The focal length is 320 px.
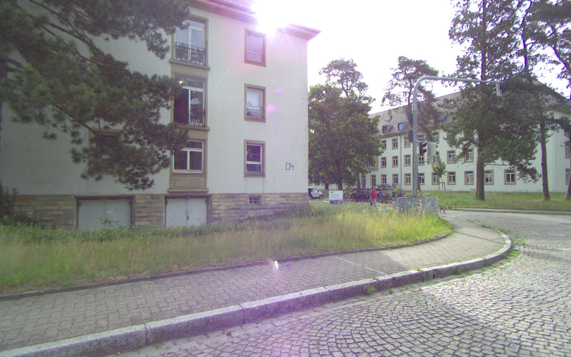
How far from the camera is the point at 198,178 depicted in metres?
18.6

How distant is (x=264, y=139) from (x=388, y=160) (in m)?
51.3

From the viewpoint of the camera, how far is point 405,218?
10.8 metres

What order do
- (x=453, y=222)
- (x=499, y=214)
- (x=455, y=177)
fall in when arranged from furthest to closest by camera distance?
(x=455, y=177) > (x=499, y=214) > (x=453, y=222)

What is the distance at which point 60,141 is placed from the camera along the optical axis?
1522cm

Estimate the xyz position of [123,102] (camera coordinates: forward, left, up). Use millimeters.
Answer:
(8924, 4539, 2055)

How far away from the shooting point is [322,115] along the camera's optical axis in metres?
37.3

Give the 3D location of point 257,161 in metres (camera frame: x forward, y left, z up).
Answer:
(20.90, 1.83, 1.09)

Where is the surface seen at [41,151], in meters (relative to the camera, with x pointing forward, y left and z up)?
(14.85, 11.41, 1.20)

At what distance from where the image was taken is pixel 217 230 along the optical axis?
9.48m

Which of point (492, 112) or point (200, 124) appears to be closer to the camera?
point (200, 124)

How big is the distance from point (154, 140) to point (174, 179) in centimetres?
646

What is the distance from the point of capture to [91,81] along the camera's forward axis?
7.86 metres

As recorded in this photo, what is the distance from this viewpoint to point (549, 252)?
7.57 m

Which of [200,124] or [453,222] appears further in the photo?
[200,124]

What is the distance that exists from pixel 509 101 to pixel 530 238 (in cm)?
1826

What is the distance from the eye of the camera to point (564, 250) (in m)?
7.90

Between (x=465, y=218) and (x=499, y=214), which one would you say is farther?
(x=499, y=214)

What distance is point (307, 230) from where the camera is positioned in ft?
26.1

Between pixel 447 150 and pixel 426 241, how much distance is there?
54.0 m

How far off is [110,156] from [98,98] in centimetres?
221

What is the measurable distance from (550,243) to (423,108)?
145 feet

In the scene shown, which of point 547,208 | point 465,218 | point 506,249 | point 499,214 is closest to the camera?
point 506,249
